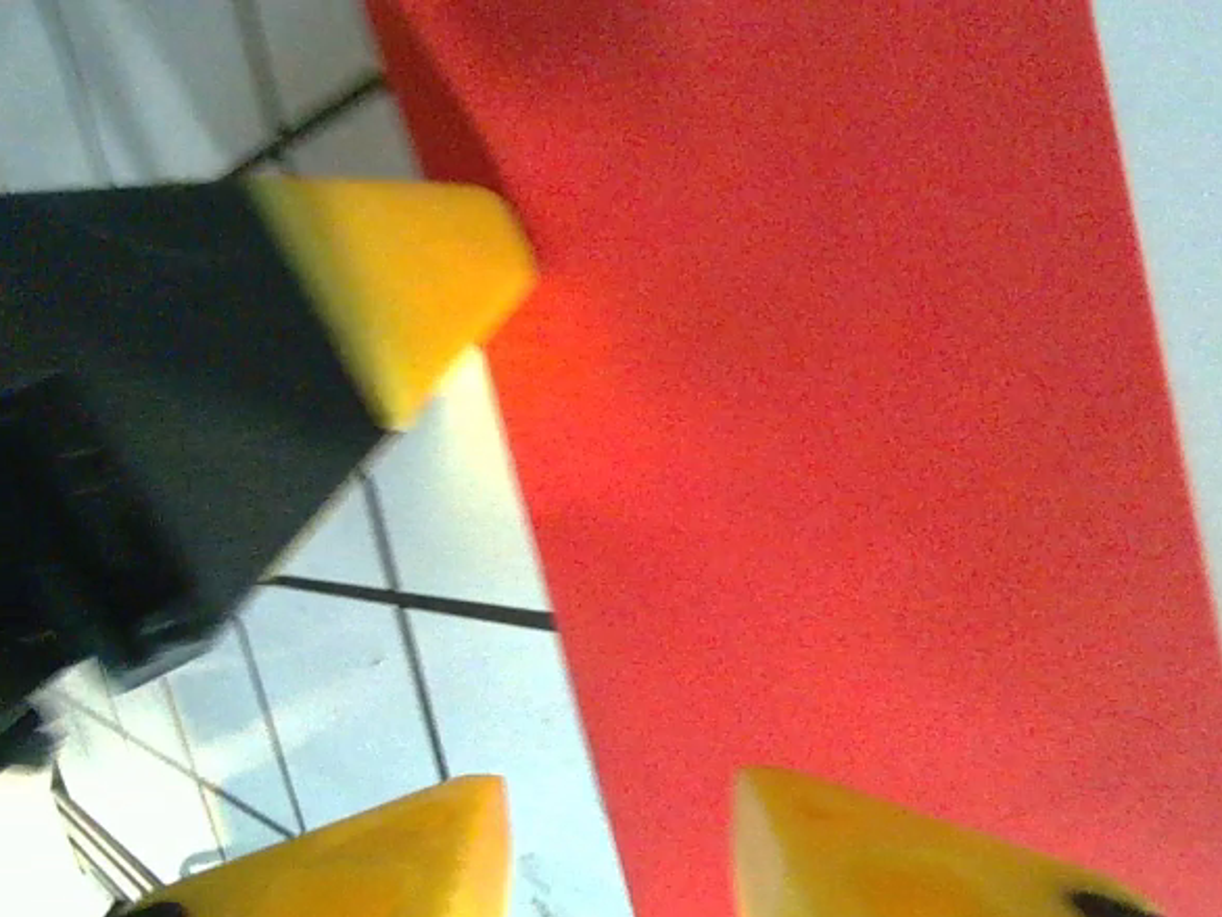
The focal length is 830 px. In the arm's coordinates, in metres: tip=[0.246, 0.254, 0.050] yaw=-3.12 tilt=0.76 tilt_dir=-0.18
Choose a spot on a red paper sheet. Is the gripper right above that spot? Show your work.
Red paper sheet: pixel (830, 370)
Going straight down, the gripper lands at: (797, 680)
Error right in the picture ≈ 0.003 m
Error up in the picture ≈ 0.045 m
Picture right, in the arm's axes = (cos(yaw), sin(yaw)) = (cos(-3.12), sin(-3.12)) = (-1.000, -0.022)
Picture up, in the arm's axes = (-sin(yaw), cos(yaw)) = (0.022, -1.000)
Move = error right · picture right + error up · picture up = 0.003 · (-1.000, -0.022) + 0.045 · (0.022, -1.000) = (-0.002, -0.045) m
Target = tip + move = (0.246, 0.254) + (-0.002, -0.045) = (0.244, 0.209) m
Distance to move = √((-0.002)² + (-0.045)²) = 0.045 m
Lined up (within 0.02 m)? 0.045 ≥ 0.02, so no
